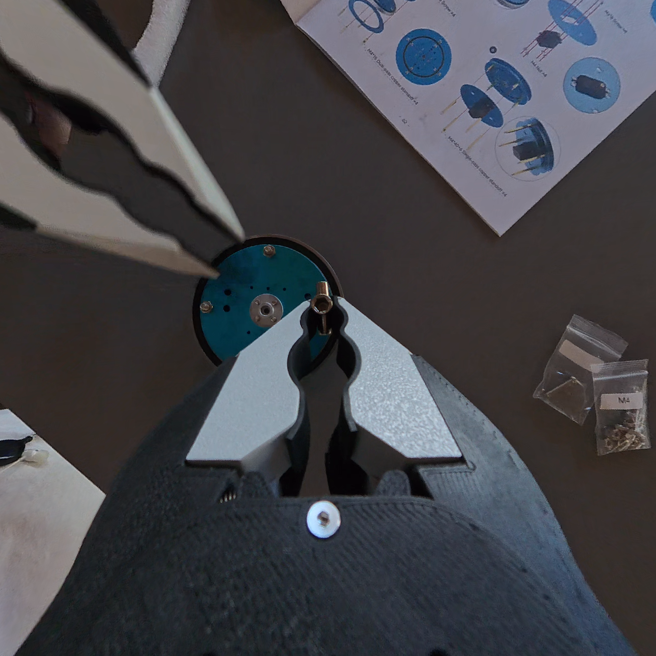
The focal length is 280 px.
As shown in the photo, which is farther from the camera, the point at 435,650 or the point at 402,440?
the point at 402,440

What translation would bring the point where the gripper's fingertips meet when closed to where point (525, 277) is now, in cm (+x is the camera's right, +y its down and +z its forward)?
(14.0, -2.2, 4.0)

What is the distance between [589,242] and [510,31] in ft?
0.527

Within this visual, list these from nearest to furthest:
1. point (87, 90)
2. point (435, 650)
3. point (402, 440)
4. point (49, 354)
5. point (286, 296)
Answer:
point (435, 650), point (402, 440), point (87, 90), point (286, 296), point (49, 354)

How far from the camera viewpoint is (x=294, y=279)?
168 millimetres

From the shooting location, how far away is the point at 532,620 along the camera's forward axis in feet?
0.129

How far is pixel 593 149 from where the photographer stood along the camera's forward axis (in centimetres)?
19.5

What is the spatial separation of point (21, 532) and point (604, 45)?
614 mm

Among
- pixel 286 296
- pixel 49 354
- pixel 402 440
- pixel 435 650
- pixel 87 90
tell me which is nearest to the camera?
pixel 435 650

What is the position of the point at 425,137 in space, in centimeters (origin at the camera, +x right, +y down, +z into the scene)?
(6.9, -13.5, 19.5)

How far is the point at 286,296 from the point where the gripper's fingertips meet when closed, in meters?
0.029

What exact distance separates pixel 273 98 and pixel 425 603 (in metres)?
0.261

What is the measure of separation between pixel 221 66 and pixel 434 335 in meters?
0.243

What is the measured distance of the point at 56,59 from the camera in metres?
0.092

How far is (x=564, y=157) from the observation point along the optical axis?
195mm

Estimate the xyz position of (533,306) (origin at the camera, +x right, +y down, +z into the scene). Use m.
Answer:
(0.144, -0.015, 0.192)

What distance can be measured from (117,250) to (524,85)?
27.9 cm

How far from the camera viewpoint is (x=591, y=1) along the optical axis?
0.644ft

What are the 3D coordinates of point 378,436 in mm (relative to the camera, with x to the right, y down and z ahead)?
(13, 27, 69)

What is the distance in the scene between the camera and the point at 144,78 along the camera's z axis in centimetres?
10.3

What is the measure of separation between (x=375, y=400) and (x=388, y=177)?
0.572ft

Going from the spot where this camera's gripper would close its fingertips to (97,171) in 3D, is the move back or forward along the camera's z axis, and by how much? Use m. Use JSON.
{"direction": "forward", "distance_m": 0.041}

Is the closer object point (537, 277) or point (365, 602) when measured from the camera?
point (365, 602)

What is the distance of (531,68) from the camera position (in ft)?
0.642

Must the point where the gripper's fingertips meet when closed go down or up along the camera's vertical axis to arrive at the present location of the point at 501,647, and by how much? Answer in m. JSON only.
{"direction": "down", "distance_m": 0.056}

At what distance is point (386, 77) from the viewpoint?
19.6 cm

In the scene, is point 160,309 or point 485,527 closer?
point 485,527
